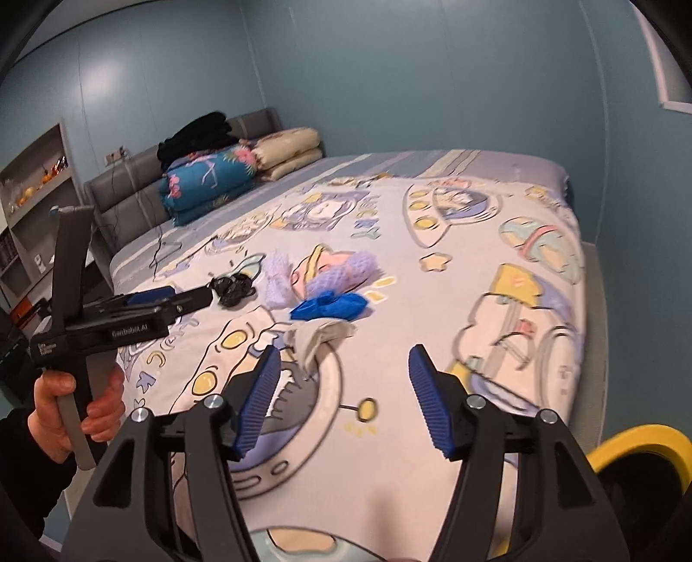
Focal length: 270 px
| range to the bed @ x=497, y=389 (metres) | 0.20 |
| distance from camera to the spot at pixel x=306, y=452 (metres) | 0.20 |
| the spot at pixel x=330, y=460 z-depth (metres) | 0.19 |
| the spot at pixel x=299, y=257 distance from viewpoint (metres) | 0.55 |
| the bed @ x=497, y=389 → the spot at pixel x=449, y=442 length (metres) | 0.18 |
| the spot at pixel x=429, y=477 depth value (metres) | 0.16 |
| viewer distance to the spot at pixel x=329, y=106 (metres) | 1.73 |
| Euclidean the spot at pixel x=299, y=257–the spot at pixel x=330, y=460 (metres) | 0.42 |
